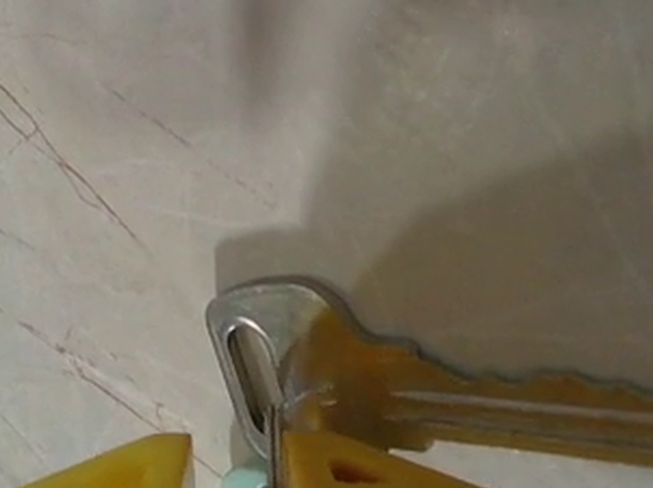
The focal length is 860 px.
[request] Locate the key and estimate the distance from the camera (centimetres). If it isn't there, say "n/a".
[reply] (352, 384), 9.1 centimeters
